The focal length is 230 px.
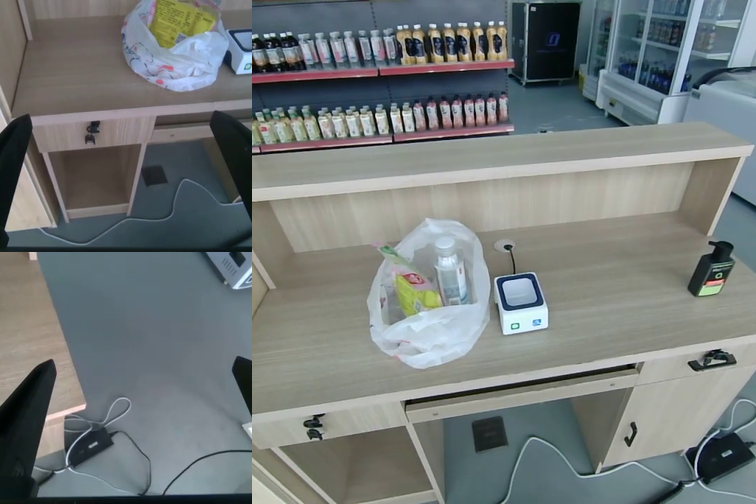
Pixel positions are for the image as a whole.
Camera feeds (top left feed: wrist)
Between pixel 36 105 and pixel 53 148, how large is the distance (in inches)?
5.15

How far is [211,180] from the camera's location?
1.206m

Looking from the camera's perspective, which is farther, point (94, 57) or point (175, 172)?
point (175, 172)

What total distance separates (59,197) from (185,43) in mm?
633

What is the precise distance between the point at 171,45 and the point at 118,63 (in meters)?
0.137

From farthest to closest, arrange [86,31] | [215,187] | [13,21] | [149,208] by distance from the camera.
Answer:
1. [215,187]
2. [149,208]
3. [86,31]
4. [13,21]

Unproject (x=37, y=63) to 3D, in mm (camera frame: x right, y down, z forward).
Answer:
(-228, -162, 576)

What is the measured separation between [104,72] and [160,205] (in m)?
0.753

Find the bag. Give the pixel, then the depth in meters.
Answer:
(175,63), 0.505 meters

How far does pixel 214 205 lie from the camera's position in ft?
3.691

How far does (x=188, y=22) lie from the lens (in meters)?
0.512

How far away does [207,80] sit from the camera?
55.8 cm

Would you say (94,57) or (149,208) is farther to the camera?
(149,208)

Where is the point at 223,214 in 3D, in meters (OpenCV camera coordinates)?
(0.443, 0.409, 1.104)

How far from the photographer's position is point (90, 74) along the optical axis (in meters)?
0.565

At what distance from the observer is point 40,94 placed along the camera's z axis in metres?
0.504

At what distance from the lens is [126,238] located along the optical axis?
3.191 feet

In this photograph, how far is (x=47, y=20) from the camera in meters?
0.727
